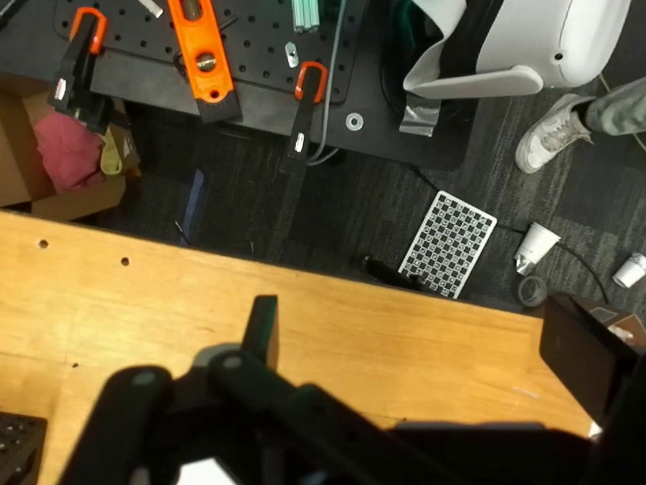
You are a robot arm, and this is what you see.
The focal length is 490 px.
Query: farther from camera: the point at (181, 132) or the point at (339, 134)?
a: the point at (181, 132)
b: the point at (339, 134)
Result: a
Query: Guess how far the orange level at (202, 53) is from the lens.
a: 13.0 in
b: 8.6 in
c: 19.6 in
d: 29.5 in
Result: c
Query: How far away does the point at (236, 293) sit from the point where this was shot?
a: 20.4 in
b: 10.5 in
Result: a
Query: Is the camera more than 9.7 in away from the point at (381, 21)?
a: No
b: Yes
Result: b
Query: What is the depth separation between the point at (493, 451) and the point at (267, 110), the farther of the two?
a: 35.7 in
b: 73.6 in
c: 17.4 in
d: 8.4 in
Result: c
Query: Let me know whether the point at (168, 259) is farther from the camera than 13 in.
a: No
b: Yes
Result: b
